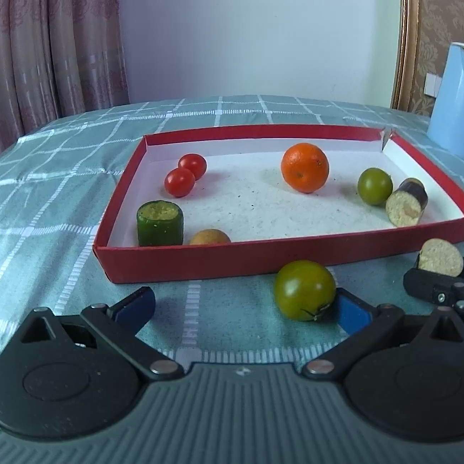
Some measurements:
I need the width of the green tomato at <304, 287>. (Unit: cm)
Answer:
3.3
The green tomato at <304, 287> is how far from the camera in cm?
Answer:
12.7
How distant is the green tomato at <304, 287> from the red-rimmed white tray at <272, 224> in cm?
Answer:
8.5
